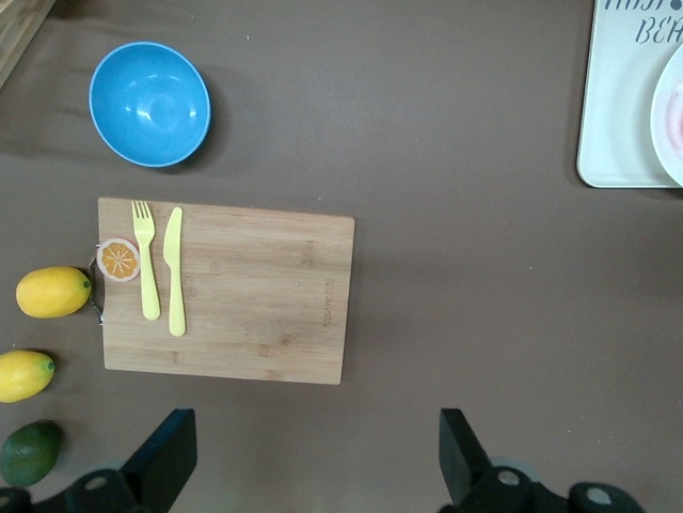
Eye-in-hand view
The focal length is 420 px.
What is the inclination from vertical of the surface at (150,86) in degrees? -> 67°
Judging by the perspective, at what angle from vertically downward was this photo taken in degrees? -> 11°
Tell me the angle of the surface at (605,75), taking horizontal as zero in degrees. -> 1°
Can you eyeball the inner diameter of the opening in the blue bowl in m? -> 0.123m
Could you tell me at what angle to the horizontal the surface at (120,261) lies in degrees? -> 1°
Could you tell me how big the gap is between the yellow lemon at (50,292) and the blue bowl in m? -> 0.160m
